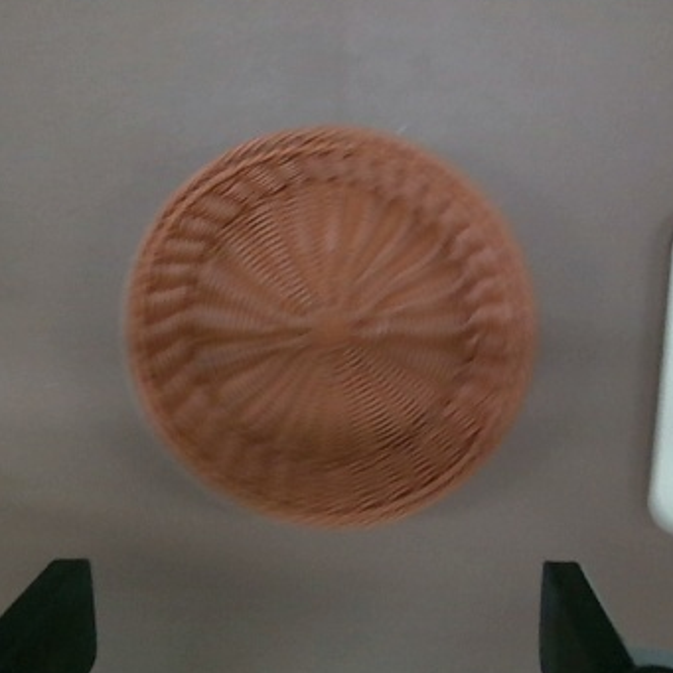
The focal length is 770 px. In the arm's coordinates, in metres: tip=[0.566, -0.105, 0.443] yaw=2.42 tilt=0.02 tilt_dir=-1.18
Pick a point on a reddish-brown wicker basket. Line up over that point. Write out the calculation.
Reddish-brown wicker basket: pixel (328, 326)
Going straight down, the gripper lands at: (370, 307)
Error right in the picture ≈ -0.032 m
Error up in the picture ≈ -0.015 m
Picture right, in the arm's axes = (cos(yaw), sin(yaw)) = (cos(2.42), sin(2.42)) = (-0.751, 0.661)
Picture up, in the arm's axes = (-sin(yaw), cos(yaw)) = (-0.661, -0.751)
Move = error right × picture right + error up × picture up = -0.032 × (-0.751, 0.661) + (-0.015) × (-0.661, -0.751) = (0.034, -0.010) m
Target = tip + move = (0.566, -0.105) + (0.034, -0.010) = (0.600, -0.115) m
Length of the move = √(0.034² + (-0.010)²) = 0.035 m
Lined up to begin with (within 0.02 m)? 0.035 ≥ 0.02, so no
